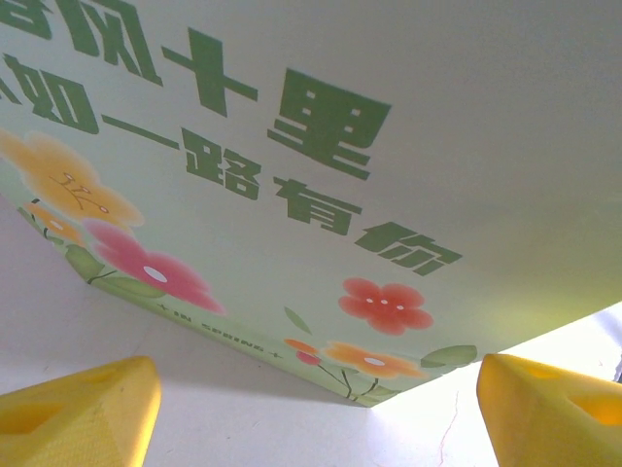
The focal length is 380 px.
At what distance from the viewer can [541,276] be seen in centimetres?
7.9

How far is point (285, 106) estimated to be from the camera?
0.222 ft

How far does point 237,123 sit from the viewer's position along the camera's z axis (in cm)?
7.6

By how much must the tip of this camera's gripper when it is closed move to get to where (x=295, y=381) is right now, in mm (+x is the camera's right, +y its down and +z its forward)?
(-12, 61, 152)

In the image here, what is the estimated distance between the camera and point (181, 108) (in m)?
0.079

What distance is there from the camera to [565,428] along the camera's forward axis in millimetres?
63

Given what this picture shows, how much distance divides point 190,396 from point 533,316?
0.669 ft

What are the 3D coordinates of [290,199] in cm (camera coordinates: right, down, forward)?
(-0.5, -0.8, 9.1)

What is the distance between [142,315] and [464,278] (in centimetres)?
22.5

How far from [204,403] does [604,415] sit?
21.1cm

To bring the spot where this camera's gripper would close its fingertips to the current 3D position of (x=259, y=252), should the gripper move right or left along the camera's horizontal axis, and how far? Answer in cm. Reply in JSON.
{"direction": "left", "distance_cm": 1.8}

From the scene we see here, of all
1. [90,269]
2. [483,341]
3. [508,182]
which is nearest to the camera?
[508,182]

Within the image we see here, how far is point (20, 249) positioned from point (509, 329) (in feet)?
0.996

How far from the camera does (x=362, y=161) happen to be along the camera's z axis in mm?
71

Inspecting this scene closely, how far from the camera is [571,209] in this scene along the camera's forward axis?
0.203 feet

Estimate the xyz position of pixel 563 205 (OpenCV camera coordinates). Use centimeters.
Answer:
(4.1, -0.4, 6.2)

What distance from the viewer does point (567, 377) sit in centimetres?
7.6

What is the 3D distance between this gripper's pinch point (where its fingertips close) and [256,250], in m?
0.045

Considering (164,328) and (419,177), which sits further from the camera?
(164,328)

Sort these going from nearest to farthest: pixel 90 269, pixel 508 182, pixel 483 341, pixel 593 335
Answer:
pixel 508 182 → pixel 483 341 → pixel 90 269 → pixel 593 335

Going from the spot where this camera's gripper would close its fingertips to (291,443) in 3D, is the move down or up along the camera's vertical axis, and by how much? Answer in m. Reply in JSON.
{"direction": "down", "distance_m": 0.090}

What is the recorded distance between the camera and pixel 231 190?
9.8cm

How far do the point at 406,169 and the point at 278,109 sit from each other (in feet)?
0.084

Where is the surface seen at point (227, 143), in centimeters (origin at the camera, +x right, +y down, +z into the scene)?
(-1.8, -1.9, 8.3)

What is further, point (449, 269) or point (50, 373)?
point (50, 373)

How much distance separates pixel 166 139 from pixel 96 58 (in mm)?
21
